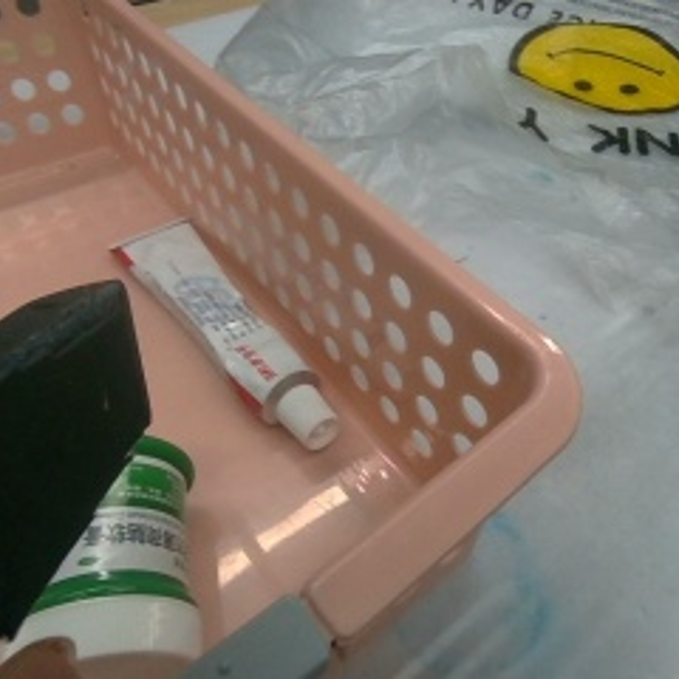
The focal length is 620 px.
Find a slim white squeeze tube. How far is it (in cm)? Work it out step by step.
Position in the image: (222, 332)
Endpoints: (210, 356), (258, 315)
Span in the image = sqrt((258 - 210)**2 + (356 - 315)**2) = 63 px
Physical span ~ 2.1 cm
Distance from the camera = focal length * physical span / span in the image = 620 * 2.1 / 63 = 20.7 cm
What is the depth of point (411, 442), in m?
0.181
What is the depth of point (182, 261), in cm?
23.4
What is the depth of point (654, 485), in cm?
19.7
